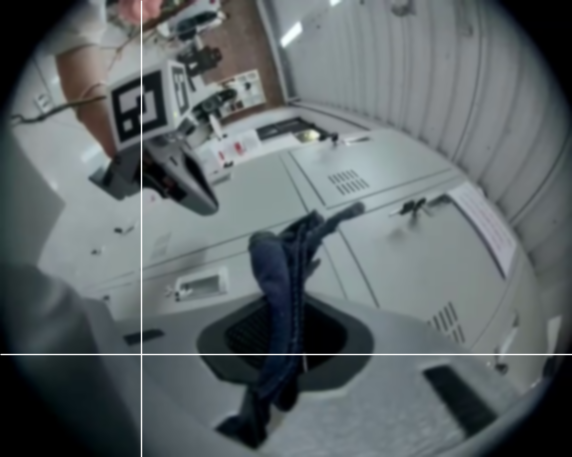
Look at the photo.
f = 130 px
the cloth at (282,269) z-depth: 0.089 metres
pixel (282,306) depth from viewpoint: 0.080 metres
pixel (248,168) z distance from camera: 0.353 metres
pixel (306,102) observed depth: 2.620 metres
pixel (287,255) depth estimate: 0.098 metres
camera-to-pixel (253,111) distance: 3.245 metres
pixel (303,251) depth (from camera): 0.100 metres
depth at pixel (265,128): 2.987 metres
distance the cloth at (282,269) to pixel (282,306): 0.025 metres
